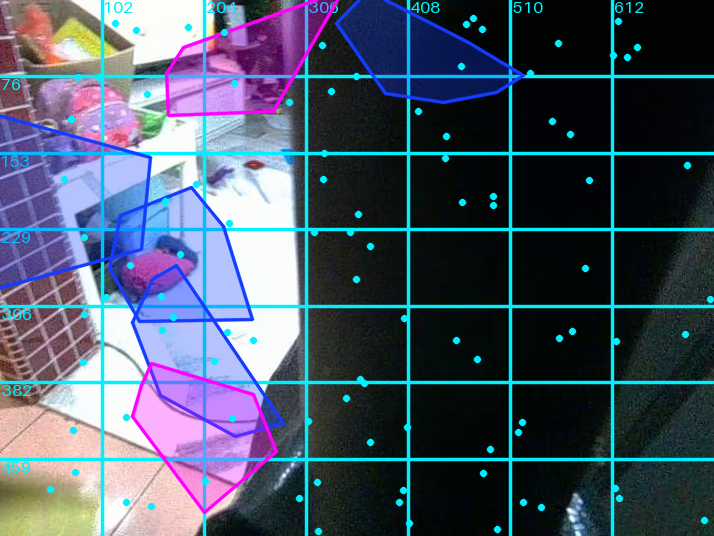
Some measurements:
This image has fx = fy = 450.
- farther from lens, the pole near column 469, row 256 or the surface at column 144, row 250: the surface at column 144, row 250
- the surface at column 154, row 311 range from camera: 117.6 centimetres
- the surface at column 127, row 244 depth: 121.7 centimetres
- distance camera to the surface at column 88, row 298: 102.7 centimetres
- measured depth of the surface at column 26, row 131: 74.7 centimetres
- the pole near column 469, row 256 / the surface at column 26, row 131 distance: 91.5 centimetres
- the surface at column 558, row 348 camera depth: 5.5 centimetres
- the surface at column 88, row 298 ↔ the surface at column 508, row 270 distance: 116.0 centimetres
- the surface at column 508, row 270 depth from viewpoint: 5.2 centimetres
